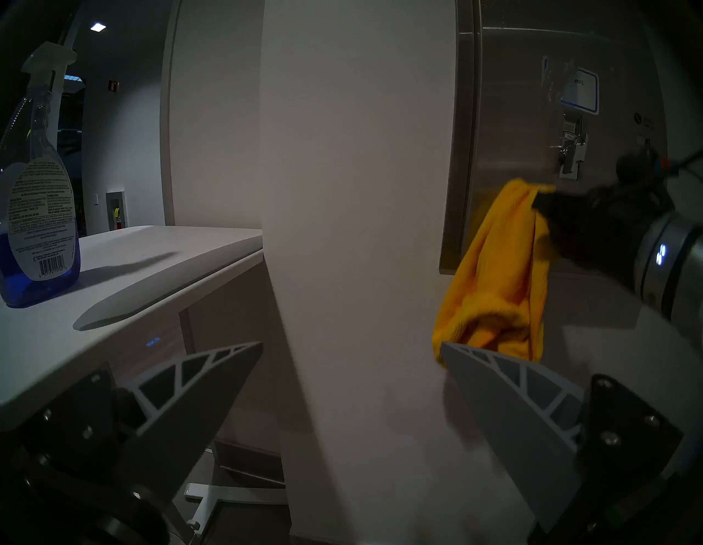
measured depth of the surface at (348, 117) (cm) = 35.8
viewer distance to the surface at (410, 185) (cm) = 36.9
depth of the surface at (349, 11) (cm) = 31.4
the surface at (283, 151) distance from viewpoint (cm) = 38.7
Euclidean the surface at (410, 185)–the surface at (283, 151) (cm) = 19.6
depth excess of the surface at (406, 162) over the surface at (508, 170) (cm) = 6.1
the surface at (374, 166) depth value (cm) = 37.0
